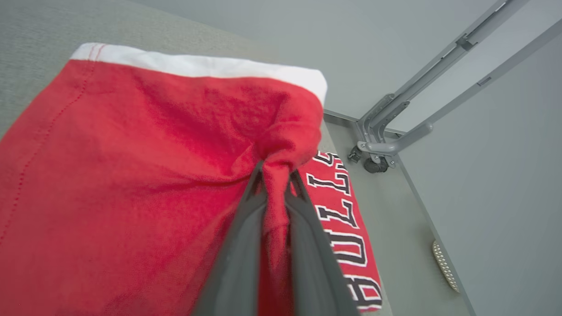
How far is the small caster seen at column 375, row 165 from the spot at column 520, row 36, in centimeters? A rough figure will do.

59

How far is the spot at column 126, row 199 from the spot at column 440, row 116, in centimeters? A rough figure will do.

102

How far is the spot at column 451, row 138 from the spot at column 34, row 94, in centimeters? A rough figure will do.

102

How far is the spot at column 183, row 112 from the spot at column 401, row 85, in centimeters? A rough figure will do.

95

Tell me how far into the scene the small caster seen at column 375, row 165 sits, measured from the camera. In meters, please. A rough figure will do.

0.89

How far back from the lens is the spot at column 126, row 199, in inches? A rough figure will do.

4

